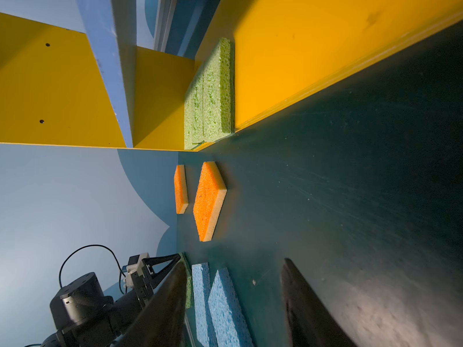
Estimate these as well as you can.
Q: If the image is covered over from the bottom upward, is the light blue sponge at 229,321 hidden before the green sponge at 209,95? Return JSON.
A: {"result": "yes"}
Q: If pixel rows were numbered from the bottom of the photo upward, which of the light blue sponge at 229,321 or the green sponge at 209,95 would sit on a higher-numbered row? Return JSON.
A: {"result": "the green sponge"}
